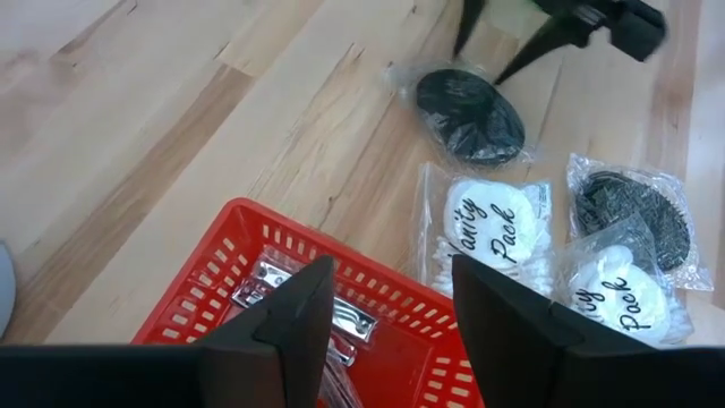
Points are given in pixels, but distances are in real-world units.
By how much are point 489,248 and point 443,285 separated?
3.7 centimetres

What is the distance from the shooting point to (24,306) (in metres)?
0.20

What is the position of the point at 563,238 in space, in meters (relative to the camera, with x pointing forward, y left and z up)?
(0.274, -0.149, -0.023)

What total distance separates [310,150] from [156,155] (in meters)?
0.10

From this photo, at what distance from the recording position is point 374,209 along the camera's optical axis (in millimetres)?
258

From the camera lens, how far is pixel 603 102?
336mm

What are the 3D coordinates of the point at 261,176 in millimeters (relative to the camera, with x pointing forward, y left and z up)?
(253, 71, 22)

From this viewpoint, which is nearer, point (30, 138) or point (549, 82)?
point (30, 138)

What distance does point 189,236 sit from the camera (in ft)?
0.76

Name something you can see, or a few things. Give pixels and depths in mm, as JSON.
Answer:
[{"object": "red tray", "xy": [225, 296], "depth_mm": 209}]

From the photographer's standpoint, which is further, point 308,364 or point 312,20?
point 312,20

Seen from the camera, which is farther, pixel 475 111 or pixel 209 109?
pixel 475 111

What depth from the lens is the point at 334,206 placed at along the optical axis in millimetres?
254

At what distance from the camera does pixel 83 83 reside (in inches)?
10.15

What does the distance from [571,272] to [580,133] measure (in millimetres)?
144

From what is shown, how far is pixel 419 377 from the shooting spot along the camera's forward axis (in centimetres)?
21.6

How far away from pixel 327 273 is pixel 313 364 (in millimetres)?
22

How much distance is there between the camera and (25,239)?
0.21 metres
